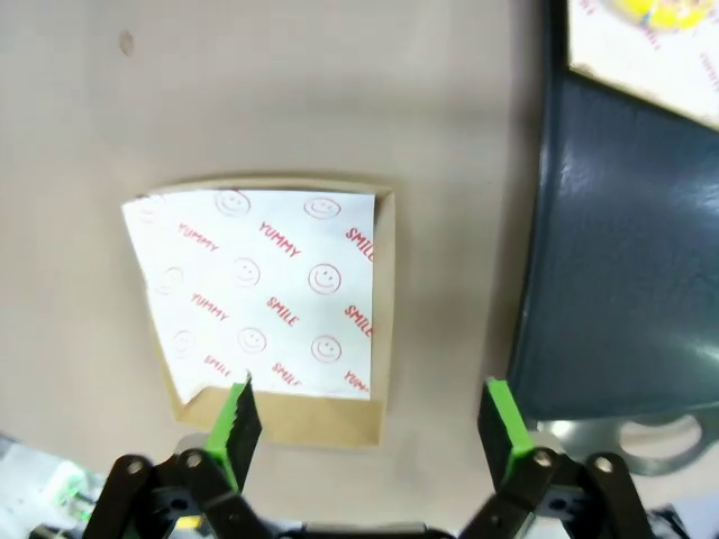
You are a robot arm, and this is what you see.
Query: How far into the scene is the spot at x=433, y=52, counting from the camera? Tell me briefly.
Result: It's about 17.8 centimetres away.
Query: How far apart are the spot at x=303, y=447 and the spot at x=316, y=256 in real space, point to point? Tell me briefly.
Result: Looks like 13.7 centimetres.
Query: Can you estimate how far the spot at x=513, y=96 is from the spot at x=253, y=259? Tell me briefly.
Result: roughly 16.1 centimetres
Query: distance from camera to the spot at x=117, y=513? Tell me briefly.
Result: Roughly 6.9 centimetres from the viewpoint.
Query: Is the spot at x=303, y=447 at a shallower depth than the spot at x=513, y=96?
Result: no
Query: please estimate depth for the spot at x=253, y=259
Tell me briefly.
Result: Close to 21.4 centimetres.
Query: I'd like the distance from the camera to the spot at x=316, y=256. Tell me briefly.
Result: 21.5 centimetres, roughly.
